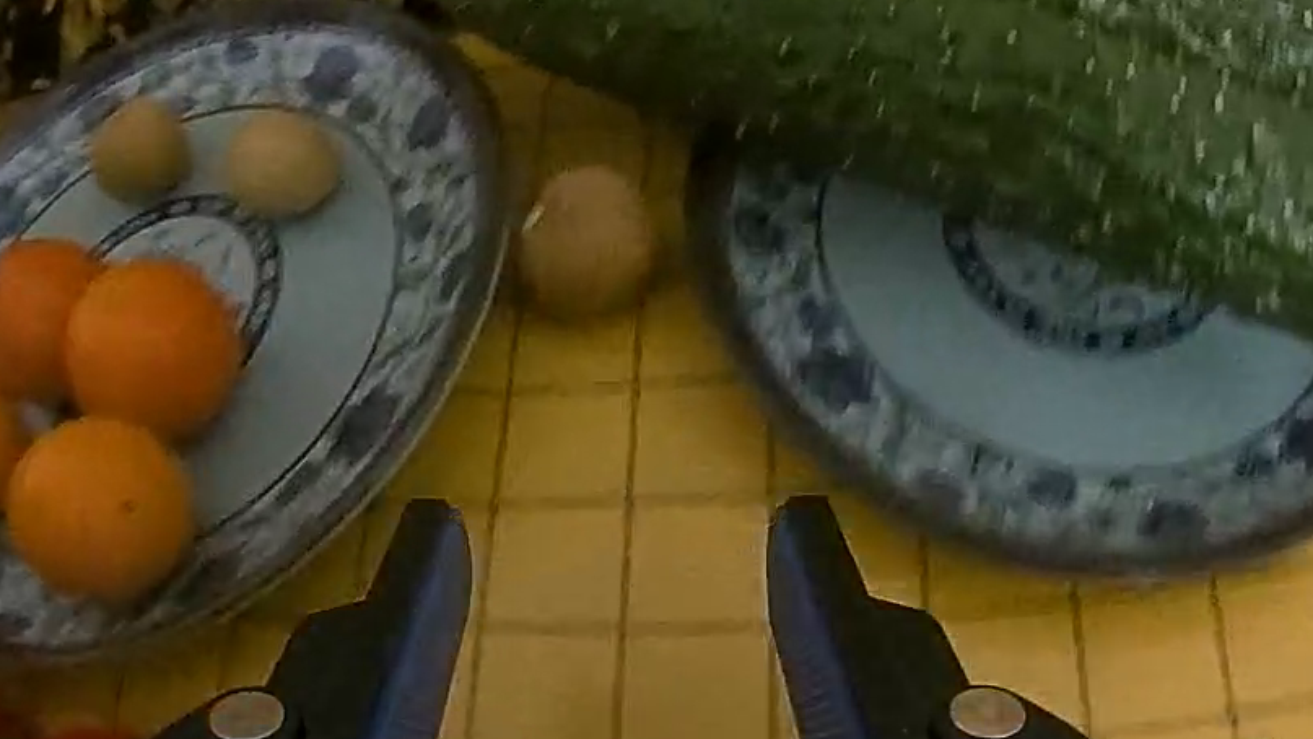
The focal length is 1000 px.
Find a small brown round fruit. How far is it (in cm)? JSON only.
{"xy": [588, 236], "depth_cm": 17.1}
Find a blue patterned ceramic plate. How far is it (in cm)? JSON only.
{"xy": [362, 301], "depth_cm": 19.3}
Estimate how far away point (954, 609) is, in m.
0.14
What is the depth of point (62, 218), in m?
0.23
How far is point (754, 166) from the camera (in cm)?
18.7
